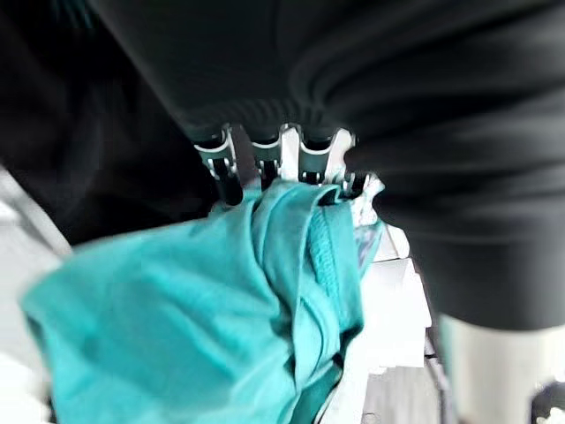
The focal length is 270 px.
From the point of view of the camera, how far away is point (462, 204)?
6.0 cm

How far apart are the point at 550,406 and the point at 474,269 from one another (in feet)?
0.32

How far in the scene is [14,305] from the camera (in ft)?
0.43

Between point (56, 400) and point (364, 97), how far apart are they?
162 mm

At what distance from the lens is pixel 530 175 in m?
0.05

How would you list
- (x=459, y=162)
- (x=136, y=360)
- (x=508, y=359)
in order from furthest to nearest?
(x=136, y=360) > (x=508, y=359) > (x=459, y=162)

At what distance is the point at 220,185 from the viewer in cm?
15.3

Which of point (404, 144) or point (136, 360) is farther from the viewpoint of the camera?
point (136, 360)

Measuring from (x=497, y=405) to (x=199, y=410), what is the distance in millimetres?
103

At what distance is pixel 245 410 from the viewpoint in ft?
0.34

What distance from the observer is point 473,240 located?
6.3cm

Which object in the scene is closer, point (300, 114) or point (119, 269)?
point (300, 114)

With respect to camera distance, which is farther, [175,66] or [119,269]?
[119,269]

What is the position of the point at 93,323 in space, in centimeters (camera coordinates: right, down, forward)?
(-8.8, 4.6, 12.0)

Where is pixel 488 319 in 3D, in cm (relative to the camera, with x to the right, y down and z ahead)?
(5.4, 2.7, 7.3)

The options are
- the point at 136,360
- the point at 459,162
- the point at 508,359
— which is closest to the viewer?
the point at 459,162

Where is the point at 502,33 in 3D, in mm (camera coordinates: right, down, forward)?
(35, -30, 43)

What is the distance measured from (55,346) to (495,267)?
0.16m

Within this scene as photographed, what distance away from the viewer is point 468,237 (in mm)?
63

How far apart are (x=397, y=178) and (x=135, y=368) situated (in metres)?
0.12

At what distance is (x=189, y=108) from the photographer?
0.284 feet

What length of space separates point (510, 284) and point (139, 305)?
0.415ft

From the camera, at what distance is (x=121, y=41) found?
0.226ft
